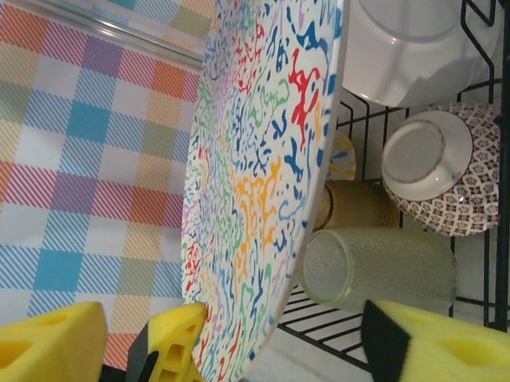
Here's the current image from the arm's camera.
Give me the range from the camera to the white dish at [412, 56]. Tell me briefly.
The camera is 10.9 in from the white dish at [412, 56].
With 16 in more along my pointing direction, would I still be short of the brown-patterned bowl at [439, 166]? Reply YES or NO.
NO
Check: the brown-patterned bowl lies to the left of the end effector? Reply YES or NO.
NO
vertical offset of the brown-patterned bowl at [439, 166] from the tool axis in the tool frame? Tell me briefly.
The gripper should go 0.9 in down.
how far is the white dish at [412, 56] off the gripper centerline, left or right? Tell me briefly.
Something like 5.8 in to the right.
